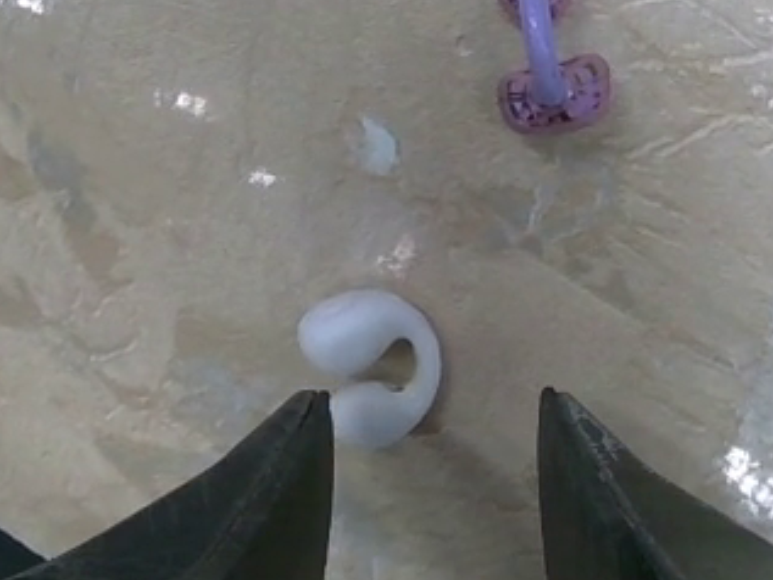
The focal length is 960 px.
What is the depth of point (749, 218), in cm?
15.8
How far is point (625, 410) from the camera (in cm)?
16.9
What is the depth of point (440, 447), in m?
0.18
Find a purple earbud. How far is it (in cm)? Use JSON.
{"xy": [559, 93], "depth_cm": 13.9}
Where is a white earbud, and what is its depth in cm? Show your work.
Location: (349, 330)
Opposite edges: (349, 293), (405, 435)
Size in pixels = sqrt((405 - 349)^2 + (435 - 293)^2) = 153 px
True size ≈ 2.7 cm
Depth = focal length * true size / size in pixels = 960 * 2.7 / 153 = 16.9 cm
